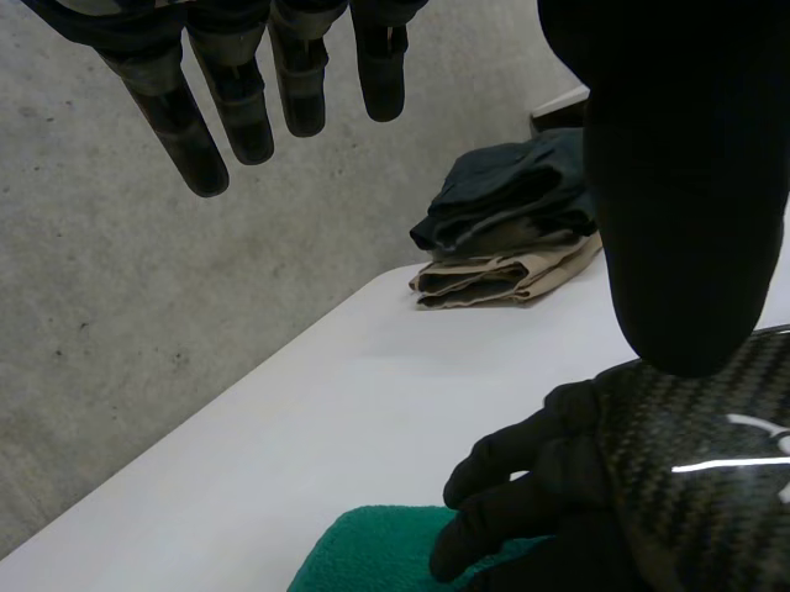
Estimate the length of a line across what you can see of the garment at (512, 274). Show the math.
Actual span ~ 21.9 cm
Opposite edges: (420, 296), (594, 256)
Apparent span = sqrt((594 - 420)**2 + (296 - 256)**2) = 179 px
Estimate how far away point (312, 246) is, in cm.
83.5
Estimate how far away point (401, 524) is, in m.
0.245
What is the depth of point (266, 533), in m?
0.350
